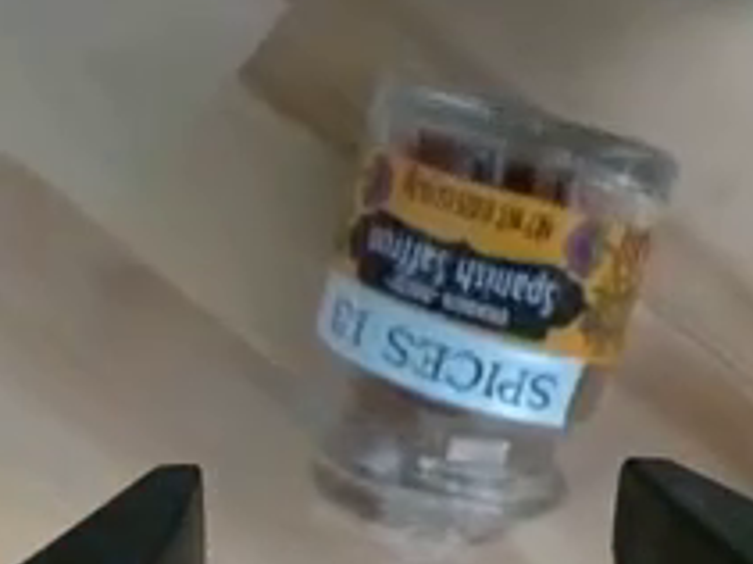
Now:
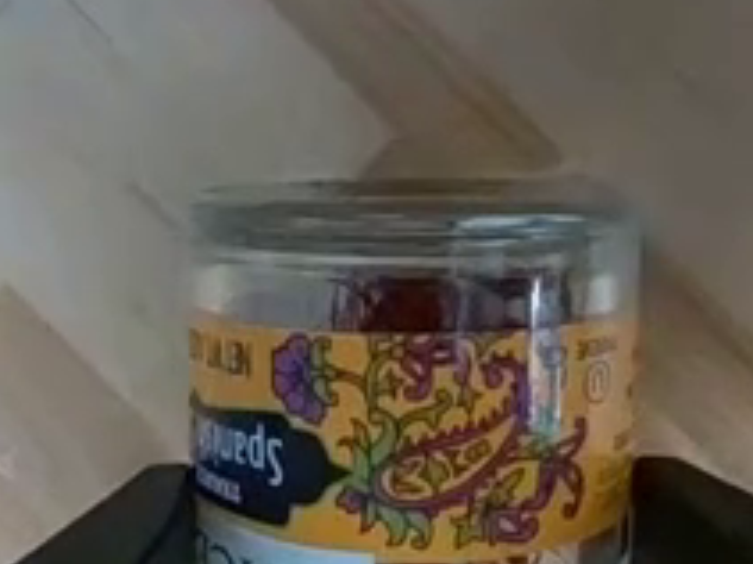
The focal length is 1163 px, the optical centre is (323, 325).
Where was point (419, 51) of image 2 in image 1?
out of view
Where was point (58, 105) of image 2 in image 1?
[31, 6]
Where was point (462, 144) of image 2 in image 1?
[342, 7]
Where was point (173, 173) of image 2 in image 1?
[127, 50]
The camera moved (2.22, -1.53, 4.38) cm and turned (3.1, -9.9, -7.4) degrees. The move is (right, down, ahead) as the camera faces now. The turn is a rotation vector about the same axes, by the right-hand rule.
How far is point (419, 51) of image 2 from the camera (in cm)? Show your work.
Same point in image 1: out of view, so can't triangulate
Depth ≈ 12.2 cm
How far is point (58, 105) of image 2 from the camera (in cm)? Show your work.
Same point in image 1: (31, 6)
Lens distortion: small
With the camera's turn undone = (31, 6) rotated by (-3.1, 9.9, 7.4) degrees = (277, 59)
Parallax in x = 277 - 58 = 219 px
Pixels from centre = 277 - 323 = -46 px
Depth = (focal length × move right - pixels from centre × move ahead) / parallax = (1163 × 2.22 - (-46) × 4.38) / 219 = (2581.86 - (-201.48)) / 219 = 2783.34 / 219 = 12.7 cm
